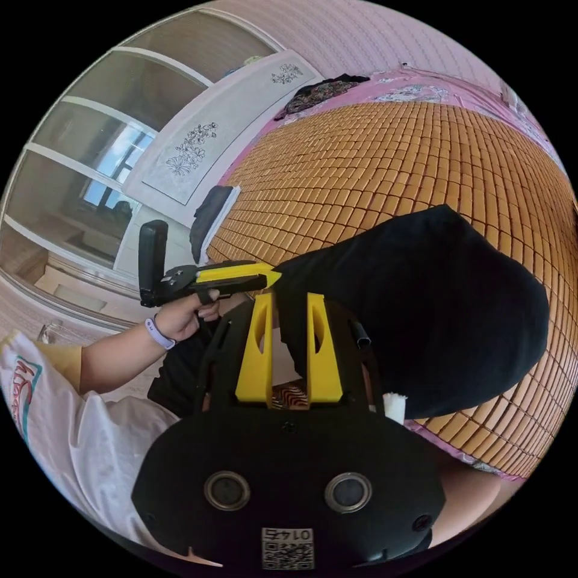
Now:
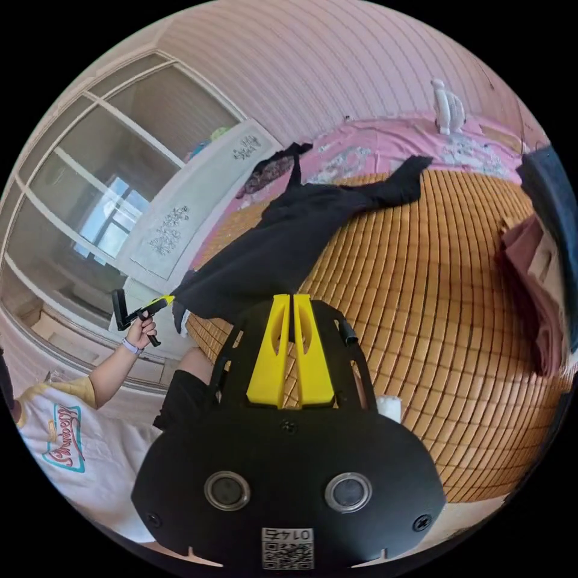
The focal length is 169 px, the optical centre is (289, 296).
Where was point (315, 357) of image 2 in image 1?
moved
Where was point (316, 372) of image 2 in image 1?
moved
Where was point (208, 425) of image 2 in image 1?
on the gripper
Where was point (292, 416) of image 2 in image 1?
on the gripper
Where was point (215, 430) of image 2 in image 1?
on the gripper
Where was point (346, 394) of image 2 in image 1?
on the gripper
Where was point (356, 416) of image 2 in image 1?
on the gripper
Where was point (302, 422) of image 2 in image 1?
on the gripper
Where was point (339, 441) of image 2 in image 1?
on the gripper
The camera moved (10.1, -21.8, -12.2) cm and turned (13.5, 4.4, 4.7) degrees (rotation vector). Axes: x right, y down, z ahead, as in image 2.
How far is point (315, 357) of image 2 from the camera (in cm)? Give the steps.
Match in image 1: it moved, so can't triangulate
Depth by eye ≈ 7.3 cm
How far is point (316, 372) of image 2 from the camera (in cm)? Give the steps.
Match in image 1: it moved, so can't triangulate
Depth by eye ≈ 6.7 cm
